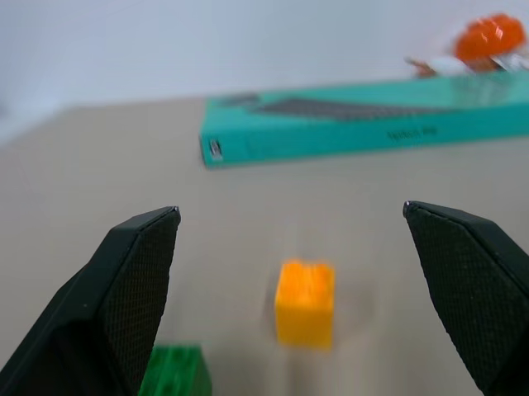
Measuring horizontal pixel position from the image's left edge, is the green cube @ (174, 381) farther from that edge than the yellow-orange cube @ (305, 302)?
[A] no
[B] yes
[A]
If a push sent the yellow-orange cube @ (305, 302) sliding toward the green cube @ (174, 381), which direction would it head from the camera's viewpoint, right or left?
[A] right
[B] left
[B]
